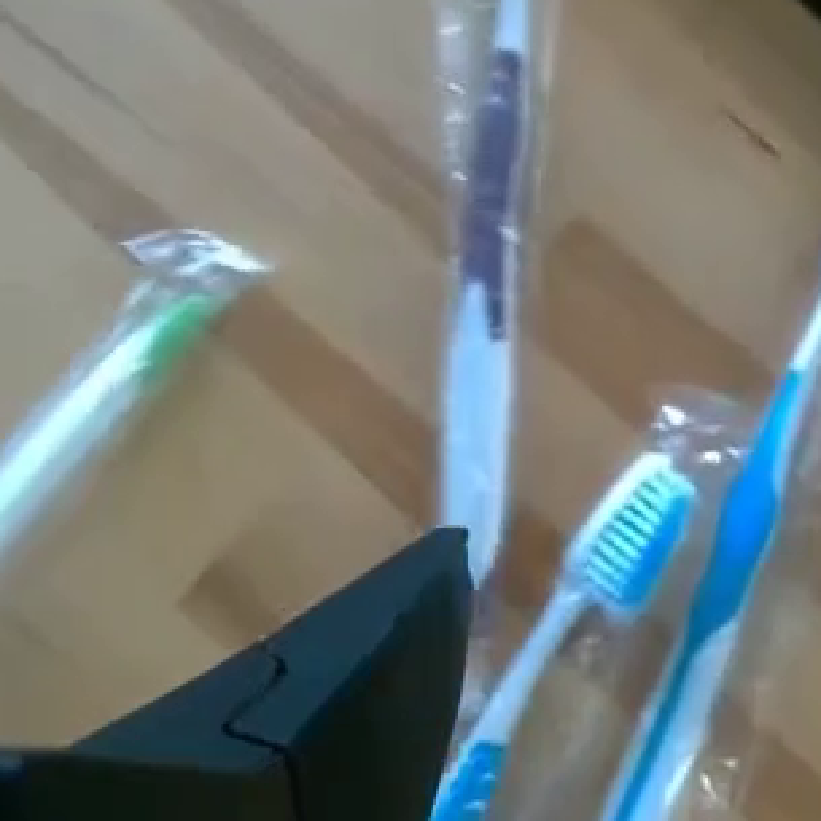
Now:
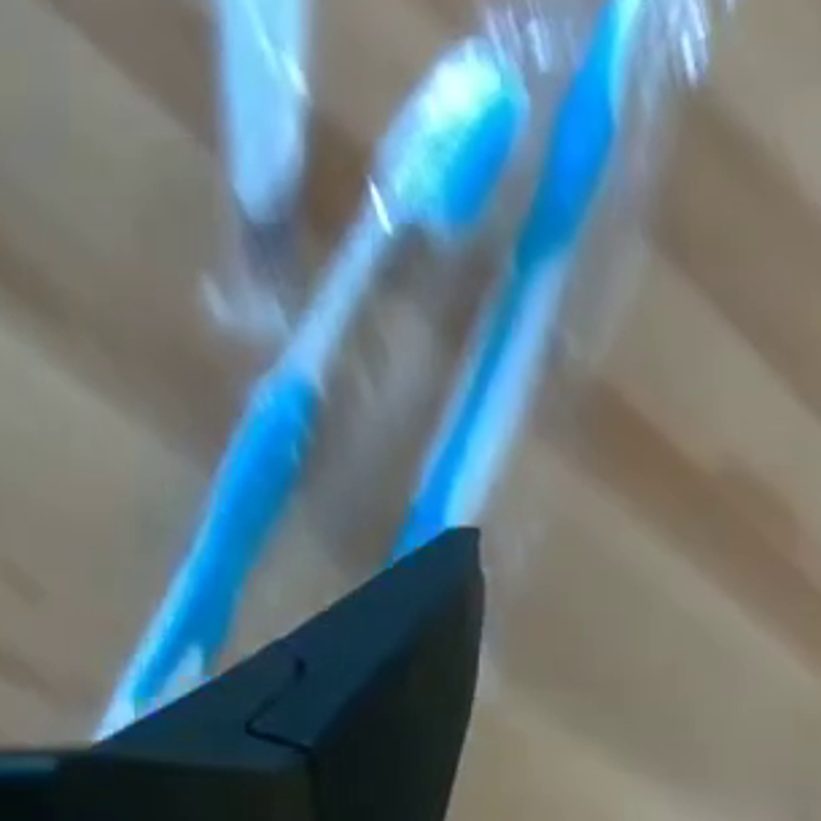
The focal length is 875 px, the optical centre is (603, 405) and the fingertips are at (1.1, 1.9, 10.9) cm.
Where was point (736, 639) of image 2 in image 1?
out of view
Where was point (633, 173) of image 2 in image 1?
[796, 534]
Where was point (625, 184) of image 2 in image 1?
[789, 543]
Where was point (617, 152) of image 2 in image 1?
[781, 518]
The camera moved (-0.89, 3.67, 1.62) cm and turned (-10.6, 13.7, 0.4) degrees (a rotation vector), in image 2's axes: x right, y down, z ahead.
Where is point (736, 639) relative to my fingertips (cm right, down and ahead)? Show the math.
Same point in image 1: out of view, so can't triangulate
Depth by eye ≈ 17.9 cm
Right of the camera = (x - centre x) × depth / focal length = (736 - 603) × 17.9 / 875 = 2.7 cm
Down from the camera = (y - centre y) × depth / focal length = (639 - 405) × 17.9 / 875 = 4.8 cm
Offset = (right, down, depth) - fingertips = (2.7, 4.8, 17.9) - (1.1, 1.9, 10.9) = (1.6, 2.9, 7.0) cm
Is that point where the fingertips would close? no
